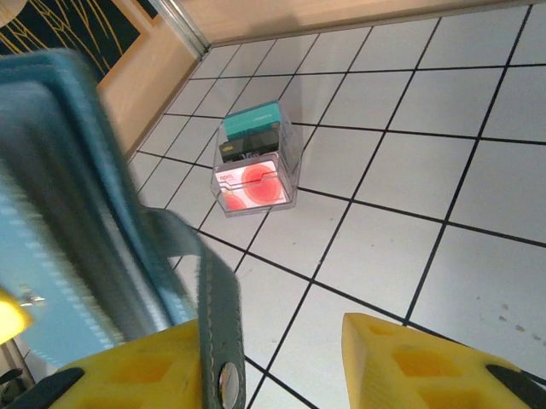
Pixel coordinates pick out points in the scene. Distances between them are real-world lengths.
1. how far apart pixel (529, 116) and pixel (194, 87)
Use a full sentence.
Taking depth into account, pixel (529, 116) and pixel (194, 87) are 59.6 cm apart.
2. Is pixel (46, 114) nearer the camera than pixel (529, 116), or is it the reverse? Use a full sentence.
The nearer to the camera, of pixel (46, 114) and pixel (529, 116), is pixel (46, 114).
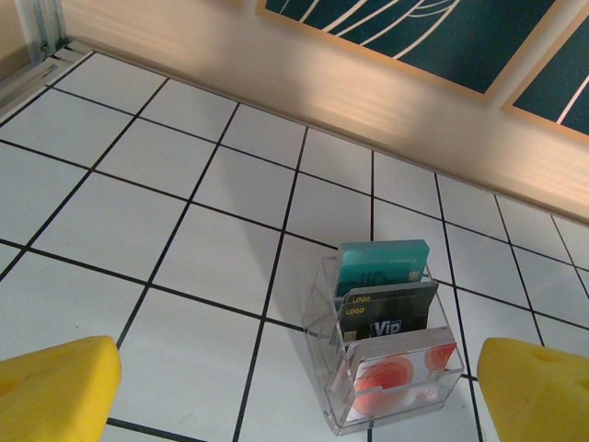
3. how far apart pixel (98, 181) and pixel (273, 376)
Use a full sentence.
Taking depth into account, pixel (98, 181) and pixel (273, 376) are 24.3 cm apart.
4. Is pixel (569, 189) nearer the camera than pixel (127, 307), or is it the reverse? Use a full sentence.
The nearer to the camera, of pixel (569, 189) and pixel (127, 307), is pixel (127, 307).
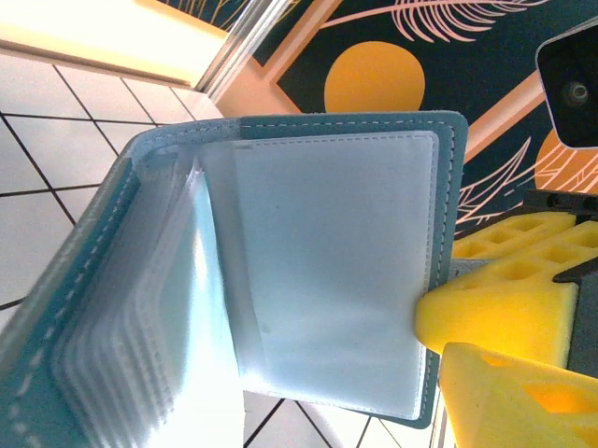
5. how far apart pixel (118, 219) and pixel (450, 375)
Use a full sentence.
Taking depth into account, pixel (118, 219) and pixel (450, 375) are 8.7 cm apart.
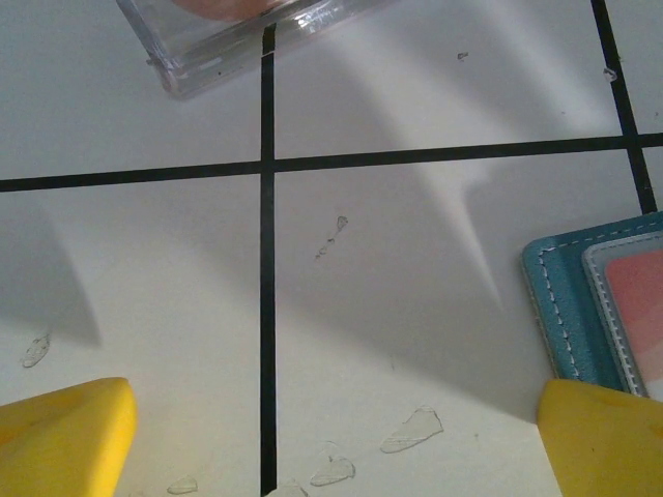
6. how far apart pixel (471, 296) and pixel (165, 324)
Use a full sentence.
Taking depth into account, pixel (471, 296) and pixel (165, 324) are 7.9 cm apart.
